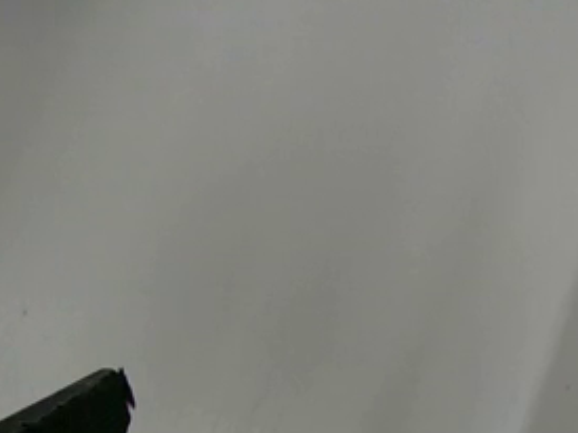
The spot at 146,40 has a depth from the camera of 17.8 inches.
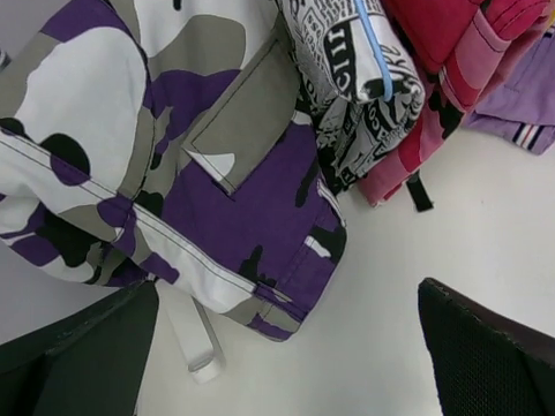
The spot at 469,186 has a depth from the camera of 17.1 inches.
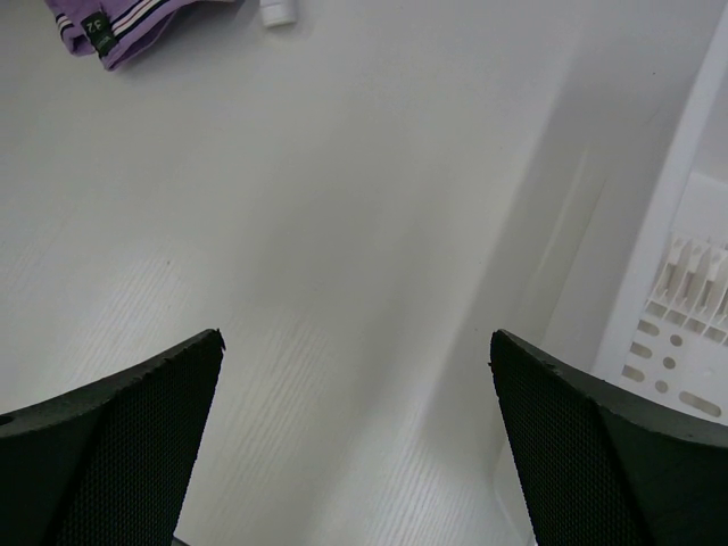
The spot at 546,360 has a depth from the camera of 4.5 inches.
